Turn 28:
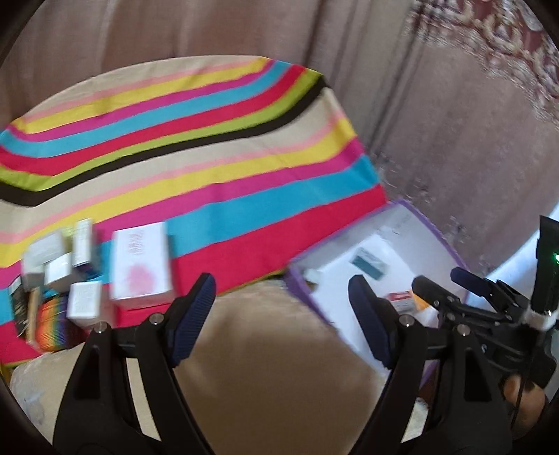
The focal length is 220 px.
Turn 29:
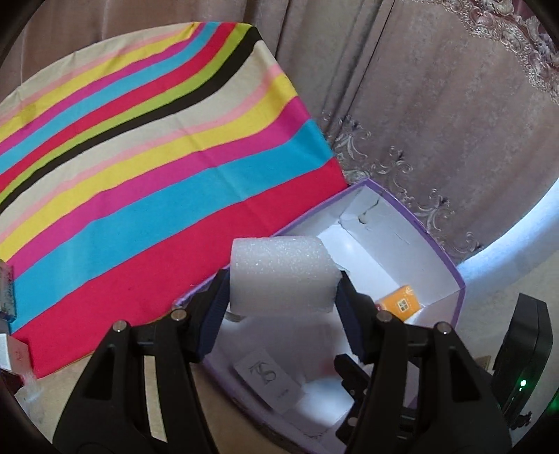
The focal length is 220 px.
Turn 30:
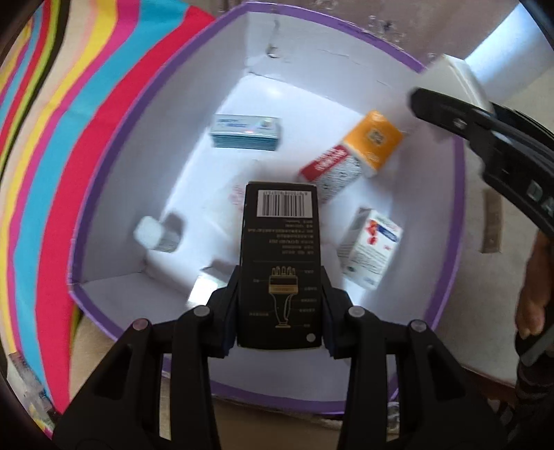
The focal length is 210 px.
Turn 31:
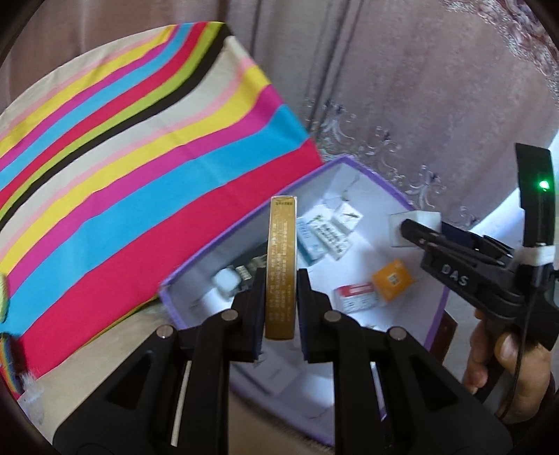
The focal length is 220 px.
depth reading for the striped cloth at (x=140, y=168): 23.9cm
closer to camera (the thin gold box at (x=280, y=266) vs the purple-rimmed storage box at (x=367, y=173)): the thin gold box
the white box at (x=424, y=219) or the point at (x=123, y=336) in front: the point at (x=123, y=336)
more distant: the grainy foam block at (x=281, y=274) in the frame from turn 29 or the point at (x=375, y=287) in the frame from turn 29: the point at (x=375, y=287) in the frame from turn 29
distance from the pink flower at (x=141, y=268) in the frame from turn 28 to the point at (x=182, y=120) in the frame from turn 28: 41.1cm
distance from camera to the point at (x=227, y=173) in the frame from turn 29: 25.6cm
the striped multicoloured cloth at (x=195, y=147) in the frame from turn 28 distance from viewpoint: 39.2cm
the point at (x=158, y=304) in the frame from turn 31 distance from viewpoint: 17.4cm
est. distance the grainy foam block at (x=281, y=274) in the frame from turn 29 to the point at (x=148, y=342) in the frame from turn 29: 7.1cm
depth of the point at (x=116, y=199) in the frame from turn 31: 20.7cm
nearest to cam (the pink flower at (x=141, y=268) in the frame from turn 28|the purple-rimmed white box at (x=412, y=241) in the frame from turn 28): the pink flower
